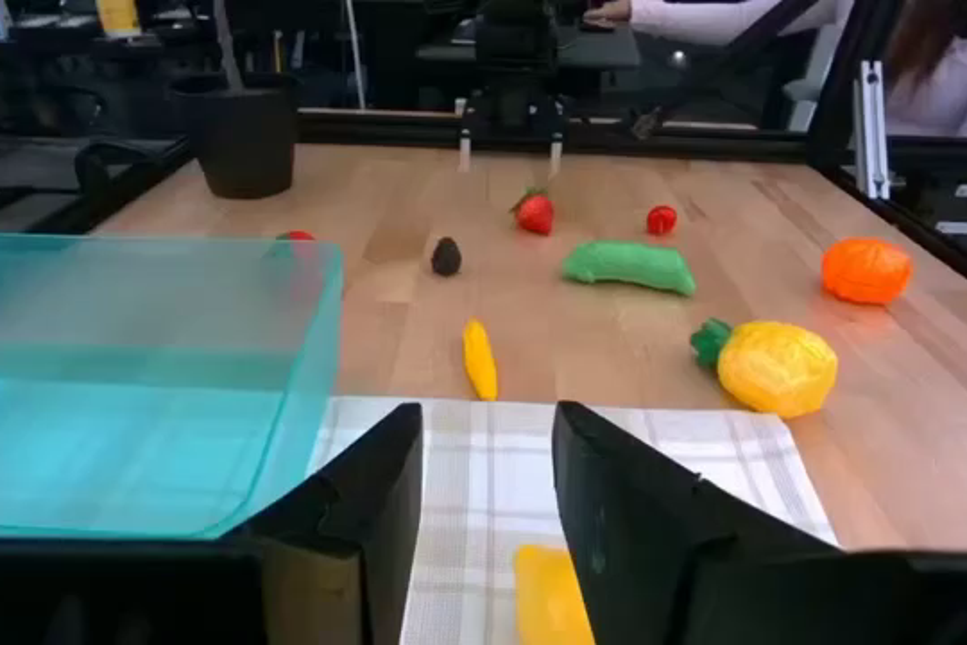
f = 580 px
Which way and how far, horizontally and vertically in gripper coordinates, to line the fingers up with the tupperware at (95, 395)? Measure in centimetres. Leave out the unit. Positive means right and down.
[-19.6, 8.4]

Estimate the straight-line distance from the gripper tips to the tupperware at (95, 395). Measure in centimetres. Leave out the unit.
28.1

